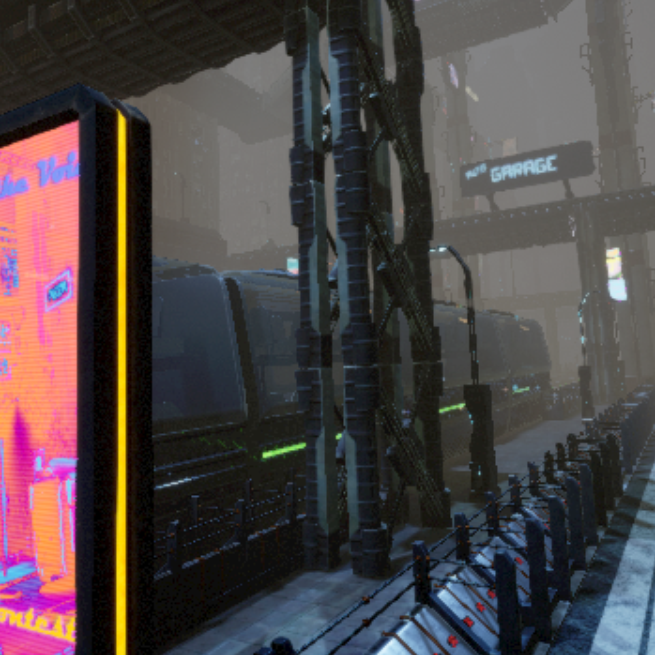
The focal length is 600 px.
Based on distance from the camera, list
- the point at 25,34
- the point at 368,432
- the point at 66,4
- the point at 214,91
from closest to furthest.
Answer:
the point at 368,432, the point at 66,4, the point at 25,34, the point at 214,91

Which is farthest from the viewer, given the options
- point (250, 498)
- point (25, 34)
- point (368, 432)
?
point (25, 34)

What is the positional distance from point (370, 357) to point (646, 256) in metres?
50.8

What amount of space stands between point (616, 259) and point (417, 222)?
2783cm

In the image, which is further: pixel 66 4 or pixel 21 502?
pixel 66 4

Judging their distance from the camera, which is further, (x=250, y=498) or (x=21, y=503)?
(x=250, y=498)

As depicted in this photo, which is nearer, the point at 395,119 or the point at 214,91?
the point at 395,119

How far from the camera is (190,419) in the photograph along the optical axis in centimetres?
1099

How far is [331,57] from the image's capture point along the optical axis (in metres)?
9.46

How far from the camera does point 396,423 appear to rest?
967 centimetres

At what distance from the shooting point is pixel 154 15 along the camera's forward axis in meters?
12.0

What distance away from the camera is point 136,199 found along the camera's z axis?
3.83m

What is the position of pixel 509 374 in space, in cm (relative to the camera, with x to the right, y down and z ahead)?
(762, 189, 2483)

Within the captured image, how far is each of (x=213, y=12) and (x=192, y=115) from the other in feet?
166

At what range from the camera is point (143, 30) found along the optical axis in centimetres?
1229

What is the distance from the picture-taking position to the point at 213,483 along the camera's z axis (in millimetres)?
9729

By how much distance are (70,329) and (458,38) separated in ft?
149

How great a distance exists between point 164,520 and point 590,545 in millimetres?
6597

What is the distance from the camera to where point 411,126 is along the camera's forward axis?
1152 cm

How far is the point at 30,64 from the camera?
14084 mm

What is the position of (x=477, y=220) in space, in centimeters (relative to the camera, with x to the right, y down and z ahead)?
(979, -703, 3812)

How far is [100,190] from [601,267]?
35842 mm

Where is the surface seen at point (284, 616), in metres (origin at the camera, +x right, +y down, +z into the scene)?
(-0.52, 3.58, 7.81)
